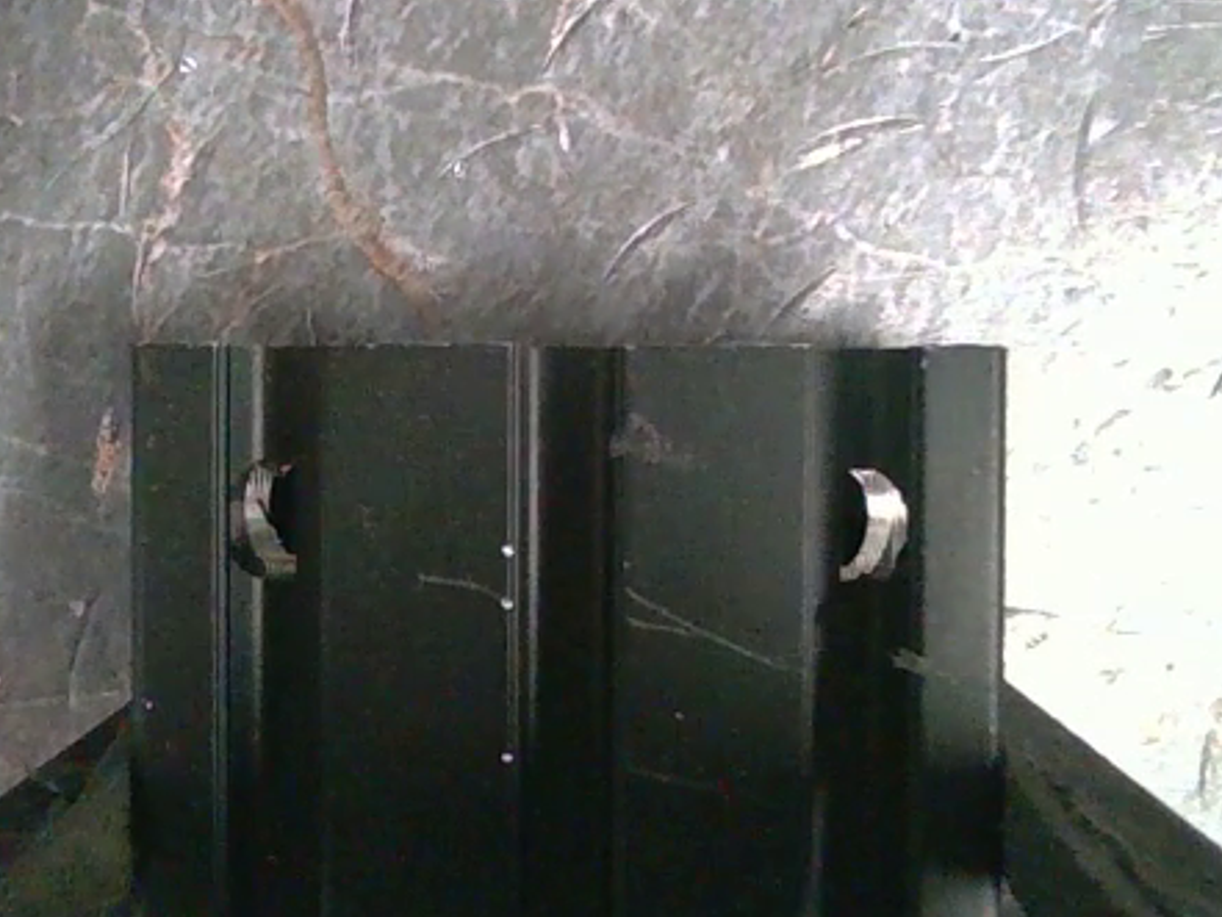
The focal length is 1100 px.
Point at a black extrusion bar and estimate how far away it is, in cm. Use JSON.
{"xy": [566, 768], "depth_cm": 7.8}
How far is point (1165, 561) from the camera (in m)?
0.10
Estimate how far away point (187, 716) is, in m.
0.07
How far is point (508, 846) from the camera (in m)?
0.07
